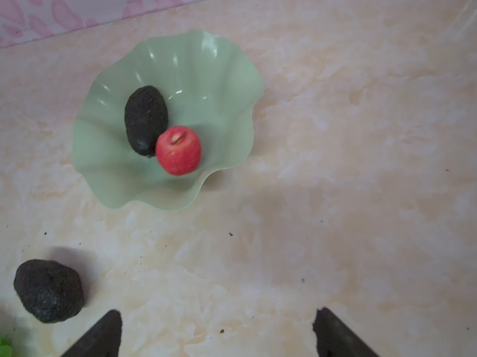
Prompt: If the gripper is at the image centre, which way, left or right, must it move in the image to reach the dark avocado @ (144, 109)?
Response: left

Prompt: From which side should air be blown at the dark avocado to move it away from the photo's middle, right or left?
Response: right

